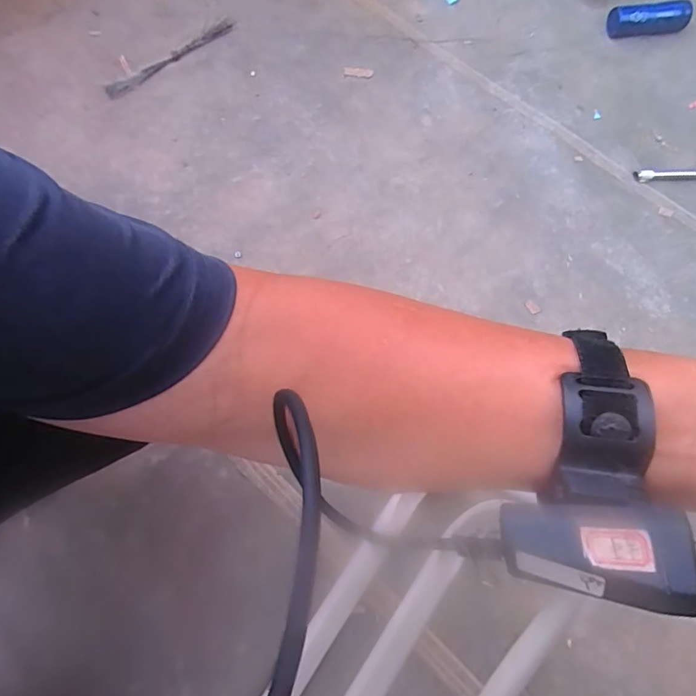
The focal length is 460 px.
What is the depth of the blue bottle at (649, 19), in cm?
102.2
